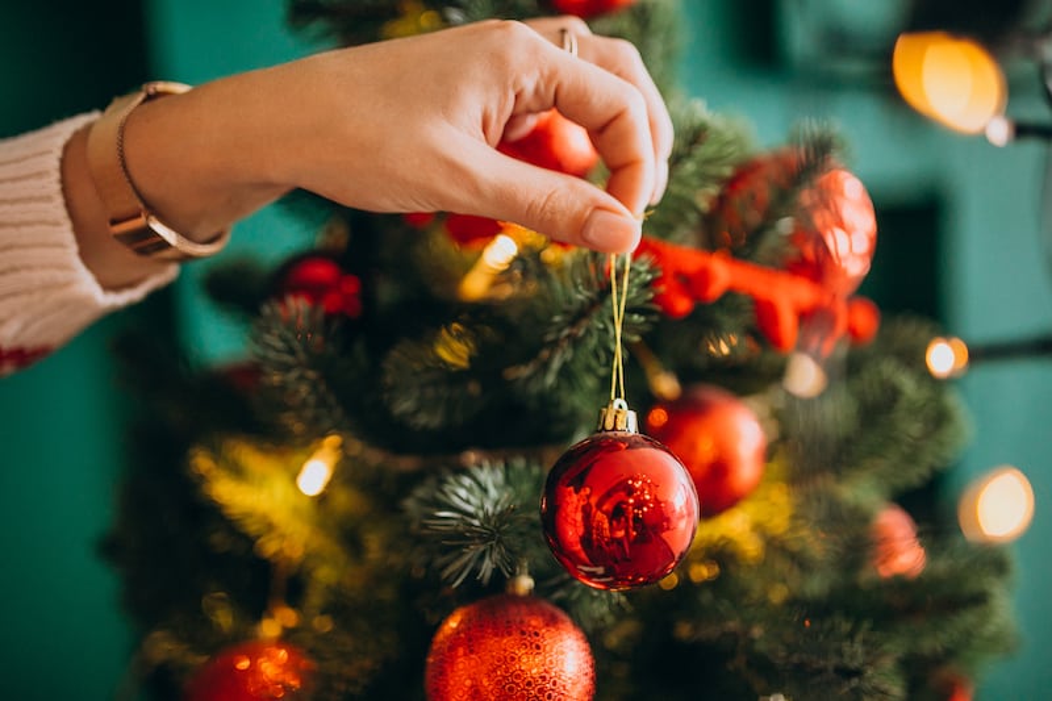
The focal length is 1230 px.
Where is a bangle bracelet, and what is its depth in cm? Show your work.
Position in the image: (125, 191)
Edge pixels: (108, 107), (163, 259)
Size in the image = √((163 − 108)² + (259 − 107)²) = 162 px
Physical size ≈ 6.7 cm
Distance from the camera = focal length × physical size / size in the image = 1230 × 6.7 / 162 = 50.9 cm
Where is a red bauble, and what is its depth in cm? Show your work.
Position in the image: (509, 654)
Edge pixels: (428, 654), (591, 654)
Size in the image = 591 − 428 = 163 px
Physical size ≈ 5.9 cm
Distance from the camera = focal length × physical size / size in the image = 1230 × 5.9 / 163 = 44.5 cm
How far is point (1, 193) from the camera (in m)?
0.509
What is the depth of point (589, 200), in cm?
45.2
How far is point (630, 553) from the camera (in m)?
0.415
